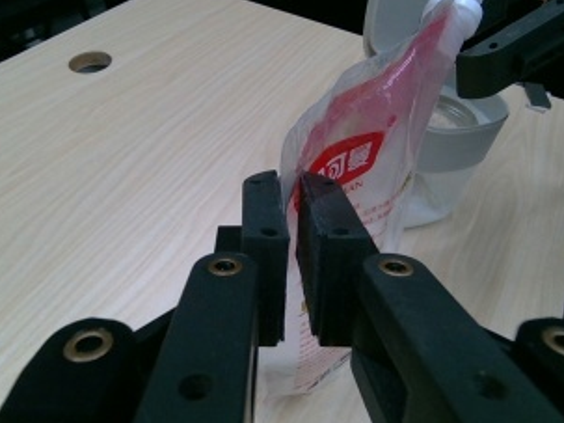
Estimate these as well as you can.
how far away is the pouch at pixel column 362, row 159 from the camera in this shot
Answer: About 12.6 cm.
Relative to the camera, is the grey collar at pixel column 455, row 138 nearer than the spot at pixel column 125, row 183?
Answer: Yep.
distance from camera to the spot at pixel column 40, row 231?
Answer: About 30.4 cm.
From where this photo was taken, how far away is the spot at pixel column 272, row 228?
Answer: About 8.7 cm.
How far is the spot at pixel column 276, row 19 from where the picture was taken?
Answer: About 55.5 cm.
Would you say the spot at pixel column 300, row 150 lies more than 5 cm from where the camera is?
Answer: Yep.
